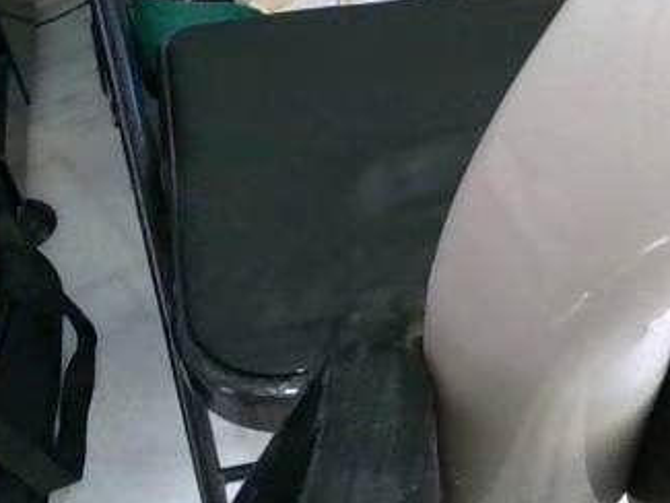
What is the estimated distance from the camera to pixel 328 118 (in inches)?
23.32

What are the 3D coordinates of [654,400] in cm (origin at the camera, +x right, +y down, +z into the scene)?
(2.7, 1.2, 6.8)

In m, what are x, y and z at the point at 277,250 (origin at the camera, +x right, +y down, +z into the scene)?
(-0.033, 0.000, 0.508)

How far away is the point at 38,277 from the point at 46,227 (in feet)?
0.788

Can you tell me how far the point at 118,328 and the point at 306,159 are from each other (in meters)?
0.511

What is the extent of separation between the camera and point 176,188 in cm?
55.8

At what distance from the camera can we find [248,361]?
45.5 cm

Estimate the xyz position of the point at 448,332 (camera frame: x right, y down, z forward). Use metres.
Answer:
(0.010, 0.007, 0.070)

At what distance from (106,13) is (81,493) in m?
0.516

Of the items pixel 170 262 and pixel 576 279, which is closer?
pixel 576 279

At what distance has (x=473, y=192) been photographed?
0.220 ft

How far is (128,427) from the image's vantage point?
0.909 metres

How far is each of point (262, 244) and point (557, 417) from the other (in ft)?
1.477

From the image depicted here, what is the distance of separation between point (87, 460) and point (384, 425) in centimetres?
89.2

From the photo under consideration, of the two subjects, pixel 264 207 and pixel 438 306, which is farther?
pixel 264 207

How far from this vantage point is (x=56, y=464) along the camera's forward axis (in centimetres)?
83.0

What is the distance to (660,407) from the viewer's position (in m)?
0.067

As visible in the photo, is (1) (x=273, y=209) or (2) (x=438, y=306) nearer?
(2) (x=438, y=306)

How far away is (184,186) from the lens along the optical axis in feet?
1.816

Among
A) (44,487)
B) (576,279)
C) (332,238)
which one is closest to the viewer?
(576,279)

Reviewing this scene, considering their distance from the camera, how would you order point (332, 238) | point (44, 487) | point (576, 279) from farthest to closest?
1. point (44, 487)
2. point (332, 238)
3. point (576, 279)

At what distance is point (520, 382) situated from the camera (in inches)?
2.57
